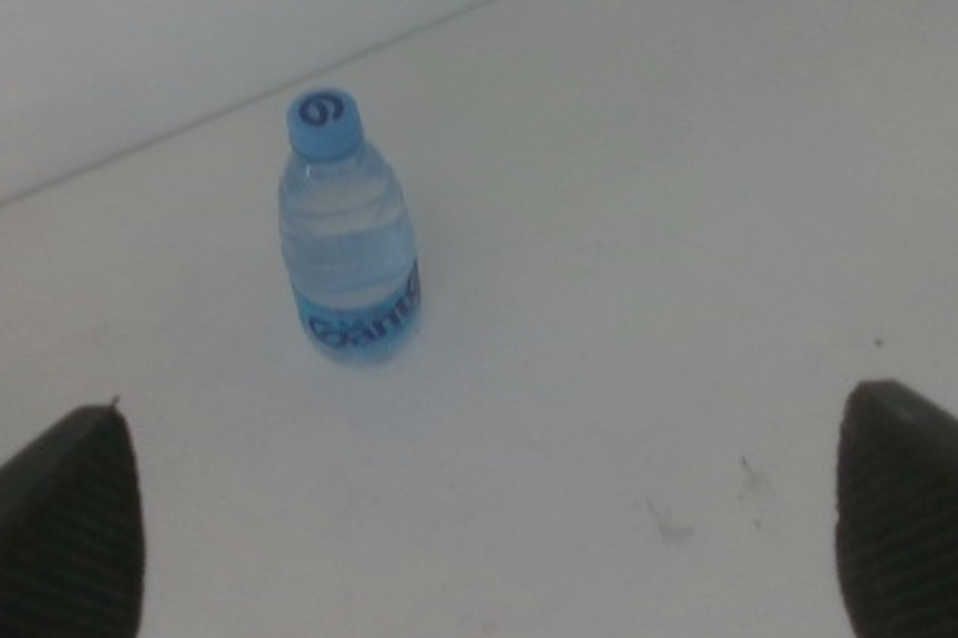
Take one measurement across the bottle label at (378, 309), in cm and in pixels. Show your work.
Actual size ≈ 5.8 cm
Edges: (308, 327), (419, 299)
Apparent size = √((419 − 308)² + (327 − 299)²) = 114 px
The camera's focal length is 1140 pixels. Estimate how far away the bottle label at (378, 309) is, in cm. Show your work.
Distance = focal length × actual size / apparent size = 1140 × 5.8 / 114 = 58.0 cm
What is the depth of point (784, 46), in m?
0.732
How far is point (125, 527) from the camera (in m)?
0.110
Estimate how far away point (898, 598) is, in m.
0.105
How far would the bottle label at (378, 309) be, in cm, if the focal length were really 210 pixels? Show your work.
Distance = focal length × actual size / apparent size = 210 × 5.8 / 114 = 10.7 cm
